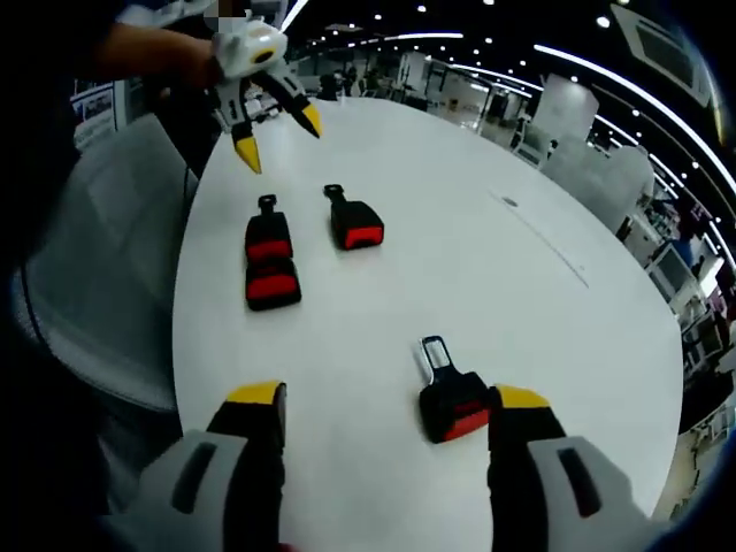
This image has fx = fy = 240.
Check which of the surface at (326,122) and the surface at (568,357) is farther from the camera. -> The surface at (326,122).
By what amount is the surface at (366,234) deeper than the surface at (500,338)? I need it in centimetres. -> Approximately 4.2 centimeters.
how far between the surface at (568,357) and the surface at (436,76)
I need it in centimetres. -> Approximately 553.7 centimeters.
What distance separates the surface at (363,482) from the camera? I need it in centimetres. -> Approximately 12.7 centimeters.
Looking at this photo, what's the depth of the surface at (436,76)? I need it in centimetres. -> Approximately 354.9 centimeters.
Range to the surface at (489,342)? I need it in centimetres. -> Approximately 22.0 centimeters.
